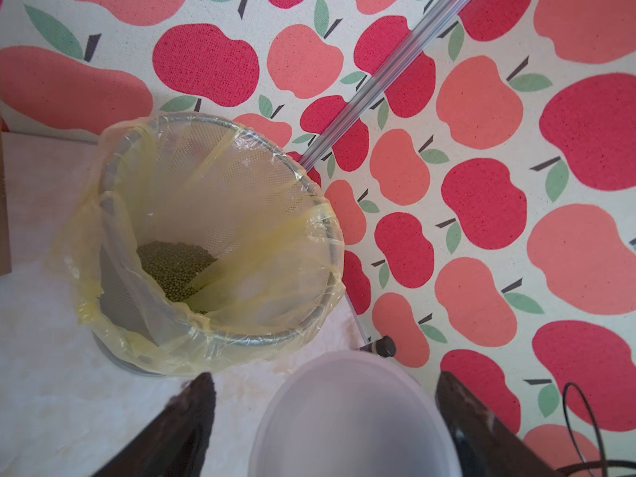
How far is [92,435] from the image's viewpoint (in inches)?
12.66

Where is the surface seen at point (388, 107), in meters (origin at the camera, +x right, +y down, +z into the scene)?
(0.182, -0.316, 0.675)

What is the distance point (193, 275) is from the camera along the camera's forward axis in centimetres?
43.9

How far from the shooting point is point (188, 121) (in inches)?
10.70

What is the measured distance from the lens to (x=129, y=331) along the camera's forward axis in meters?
0.211

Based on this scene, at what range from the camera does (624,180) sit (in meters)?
0.415

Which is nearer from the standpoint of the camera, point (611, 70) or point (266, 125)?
point (611, 70)

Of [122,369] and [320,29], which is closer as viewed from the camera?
[122,369]

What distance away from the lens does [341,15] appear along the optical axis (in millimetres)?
501

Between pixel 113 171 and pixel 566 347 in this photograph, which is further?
pixel 566 347

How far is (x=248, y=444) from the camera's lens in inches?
16.49

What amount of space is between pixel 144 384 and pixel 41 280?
180mm

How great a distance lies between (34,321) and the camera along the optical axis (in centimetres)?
33.3

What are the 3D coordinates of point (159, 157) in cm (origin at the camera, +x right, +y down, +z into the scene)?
(-15.7, -7.6, 27.0)

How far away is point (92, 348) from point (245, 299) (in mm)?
209

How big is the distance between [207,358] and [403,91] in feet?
2.244

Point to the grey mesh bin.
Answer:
(214, 119)

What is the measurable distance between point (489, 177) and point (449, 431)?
579 mm
